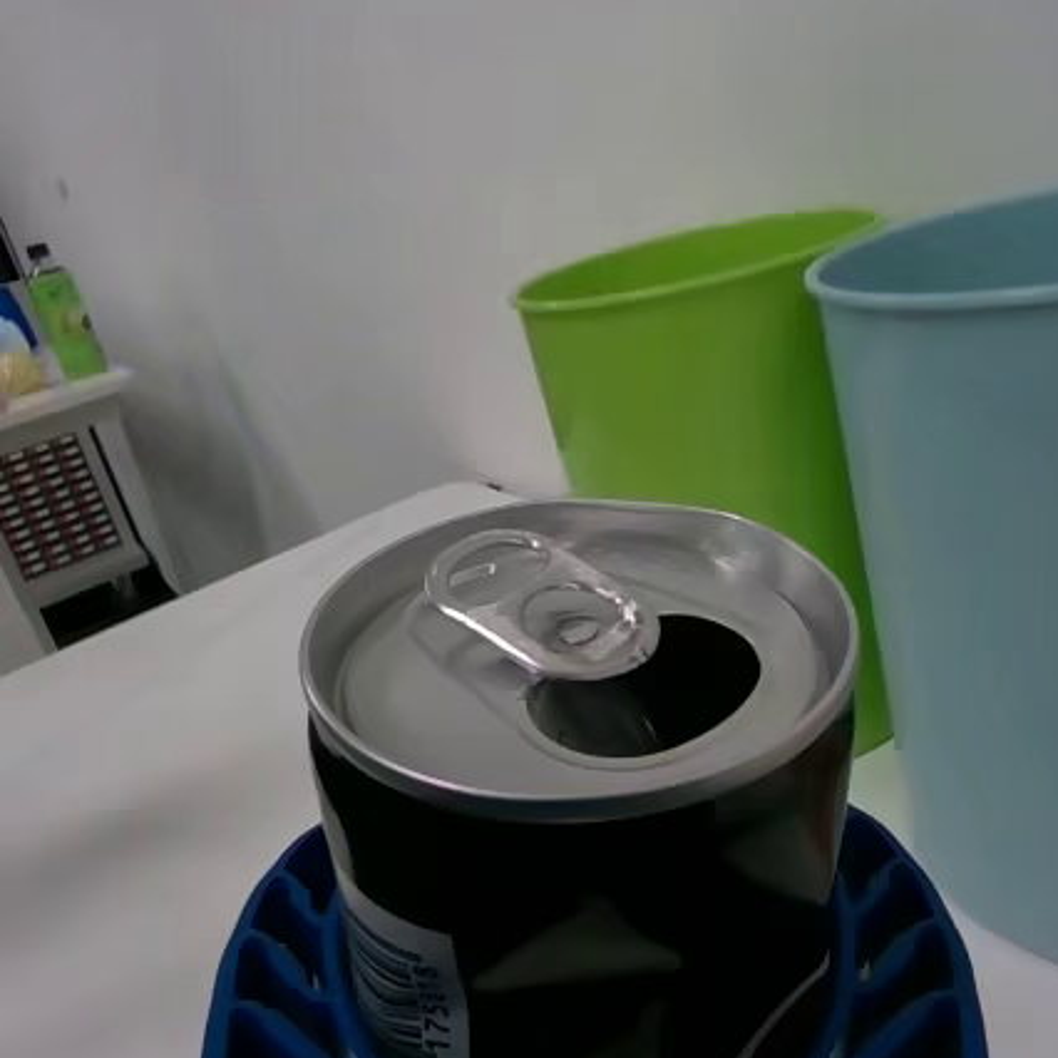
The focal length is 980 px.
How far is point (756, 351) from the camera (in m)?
0.355
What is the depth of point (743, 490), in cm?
37.8
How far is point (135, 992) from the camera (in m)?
0.397
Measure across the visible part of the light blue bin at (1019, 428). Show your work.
True size ~ 25.1 cm
Opposite edges: (999, 204), (999, 930)
Size in pixels = 930 - 204 = 726 px
